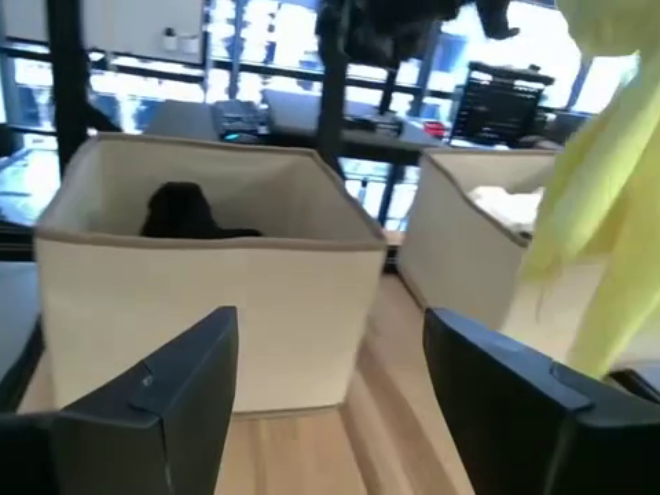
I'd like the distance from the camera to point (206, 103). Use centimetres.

~162 cm

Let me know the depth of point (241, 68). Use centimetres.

~330 cm

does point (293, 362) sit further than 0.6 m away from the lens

nope

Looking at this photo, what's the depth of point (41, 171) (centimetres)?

~308 cm

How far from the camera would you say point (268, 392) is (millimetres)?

~448 mm

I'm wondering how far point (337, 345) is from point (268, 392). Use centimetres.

~9 cm

